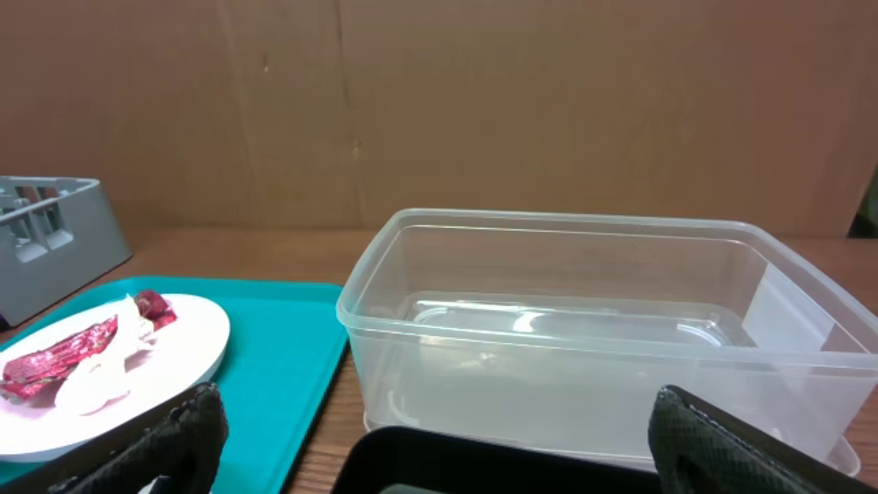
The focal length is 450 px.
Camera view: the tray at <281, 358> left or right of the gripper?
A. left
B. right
A
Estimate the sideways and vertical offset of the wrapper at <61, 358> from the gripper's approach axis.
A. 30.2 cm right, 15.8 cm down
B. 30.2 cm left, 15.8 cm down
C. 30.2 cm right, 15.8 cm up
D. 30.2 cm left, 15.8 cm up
B
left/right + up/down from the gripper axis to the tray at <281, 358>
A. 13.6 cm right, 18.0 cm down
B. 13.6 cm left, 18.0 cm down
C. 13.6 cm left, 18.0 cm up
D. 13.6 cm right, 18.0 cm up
B
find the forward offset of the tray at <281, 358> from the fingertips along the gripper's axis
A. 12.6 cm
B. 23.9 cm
B
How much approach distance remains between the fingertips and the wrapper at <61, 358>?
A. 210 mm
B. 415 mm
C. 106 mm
A
